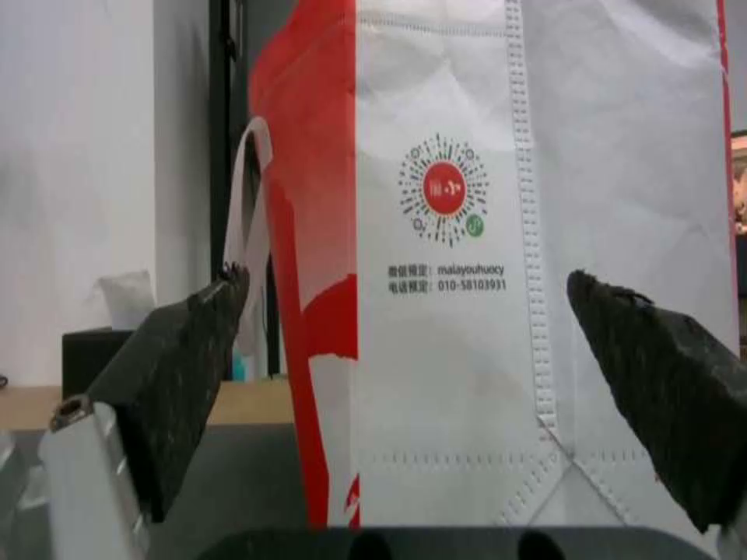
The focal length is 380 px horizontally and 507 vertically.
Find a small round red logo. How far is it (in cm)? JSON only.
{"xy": [443, 190], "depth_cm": 19.1}
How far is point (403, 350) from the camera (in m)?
0.182
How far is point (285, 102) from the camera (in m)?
0.226
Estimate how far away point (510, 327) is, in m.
0.181
